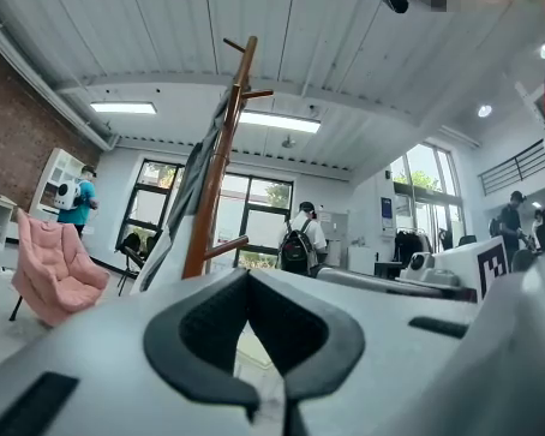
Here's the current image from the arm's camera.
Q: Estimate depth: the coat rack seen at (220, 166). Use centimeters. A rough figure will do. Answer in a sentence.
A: The camera is separated from the coat rack seen at (220, 166) by 35 cm.
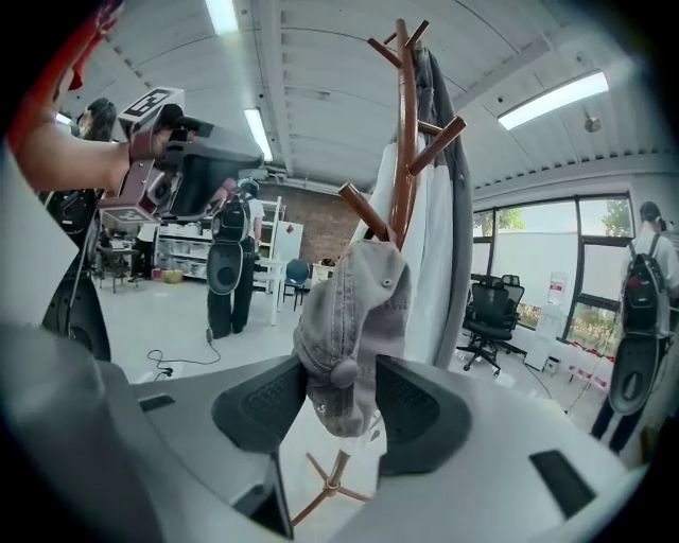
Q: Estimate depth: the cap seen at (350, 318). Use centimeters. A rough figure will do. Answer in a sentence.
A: The camera is separated from the cap seen at (350, 318) by 9 cm.
